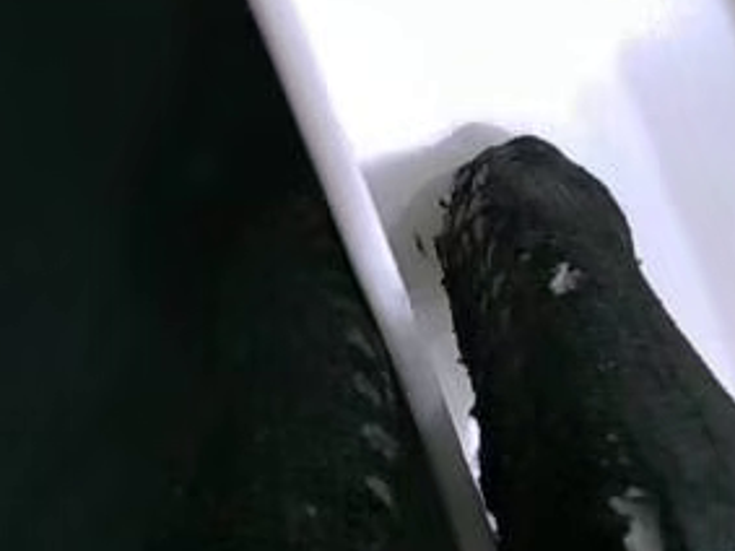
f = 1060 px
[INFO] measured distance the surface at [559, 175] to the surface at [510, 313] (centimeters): 2
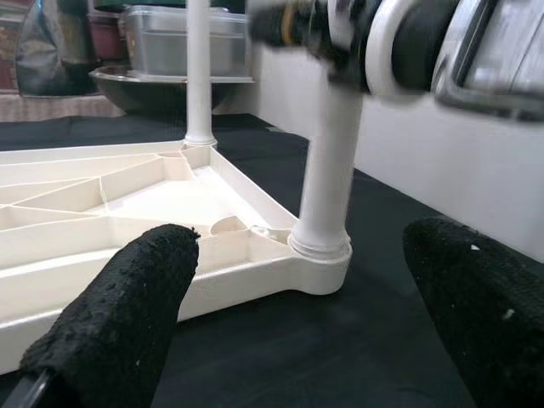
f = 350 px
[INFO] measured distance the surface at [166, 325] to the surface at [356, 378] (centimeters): 17
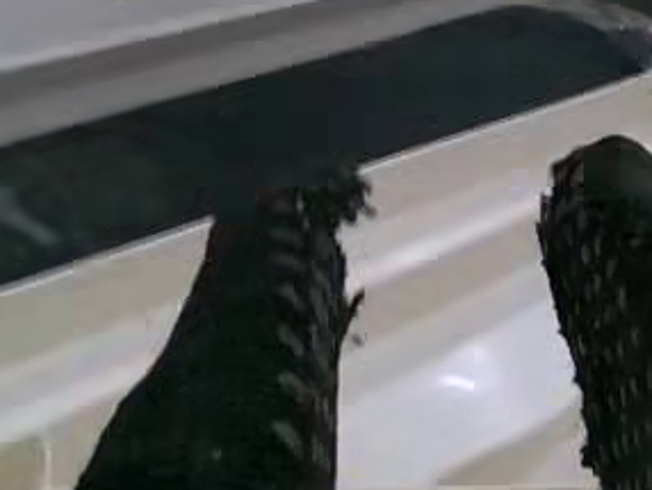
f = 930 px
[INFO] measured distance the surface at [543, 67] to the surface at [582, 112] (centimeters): 10
